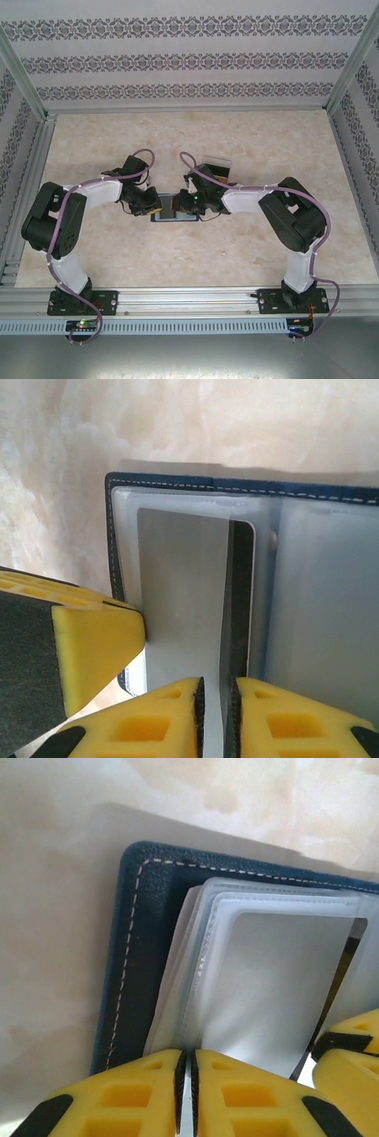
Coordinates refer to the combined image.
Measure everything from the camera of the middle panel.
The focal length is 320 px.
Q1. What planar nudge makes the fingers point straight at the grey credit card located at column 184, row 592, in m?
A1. Left: 0.012 m; up: 0.015 m.

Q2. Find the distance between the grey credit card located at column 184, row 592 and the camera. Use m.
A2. 0.117 m.

